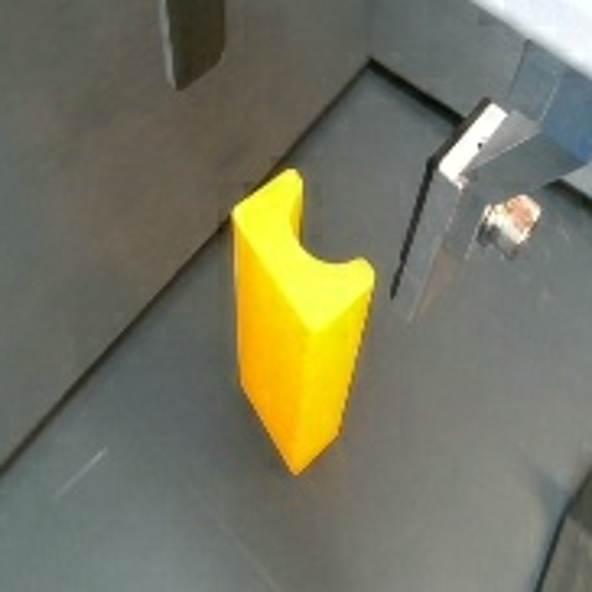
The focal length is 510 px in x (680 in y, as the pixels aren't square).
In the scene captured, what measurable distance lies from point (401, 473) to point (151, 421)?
0.124m

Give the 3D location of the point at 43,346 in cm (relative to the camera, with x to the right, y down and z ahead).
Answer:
(-12.2, 1.8, 23.9)

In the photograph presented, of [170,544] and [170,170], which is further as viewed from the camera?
[170,170]

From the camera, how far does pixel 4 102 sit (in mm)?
223

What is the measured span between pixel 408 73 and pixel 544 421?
19.6 centimetres

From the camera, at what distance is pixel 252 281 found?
0.191 m

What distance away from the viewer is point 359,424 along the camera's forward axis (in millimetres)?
260

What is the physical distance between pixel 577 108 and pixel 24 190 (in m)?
0.226

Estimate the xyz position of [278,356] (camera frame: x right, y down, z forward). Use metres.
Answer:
(-0.007, 0.017, 0.199)

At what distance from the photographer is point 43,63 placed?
9.14 inches

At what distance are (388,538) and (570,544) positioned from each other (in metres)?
0.079

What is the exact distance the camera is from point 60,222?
24.1cm

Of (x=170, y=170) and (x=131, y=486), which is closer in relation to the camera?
(x=131, y=486)

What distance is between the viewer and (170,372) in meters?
0.265

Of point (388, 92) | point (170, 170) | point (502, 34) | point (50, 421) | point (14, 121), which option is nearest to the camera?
point (14, 121)

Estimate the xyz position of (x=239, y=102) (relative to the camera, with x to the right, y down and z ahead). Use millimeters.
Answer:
(-34, -88, 302)

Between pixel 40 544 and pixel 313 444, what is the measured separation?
12.8cm

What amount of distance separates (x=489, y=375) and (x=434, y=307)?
0.129 feet

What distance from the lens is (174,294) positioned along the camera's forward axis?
28.5 centimetres

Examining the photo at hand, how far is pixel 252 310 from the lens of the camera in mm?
203

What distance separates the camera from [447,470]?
253 mm

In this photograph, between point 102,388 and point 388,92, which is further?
point 388,92

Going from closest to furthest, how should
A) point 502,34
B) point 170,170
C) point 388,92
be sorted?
1. point 170,170
2. point 502,34
3. point 388,92
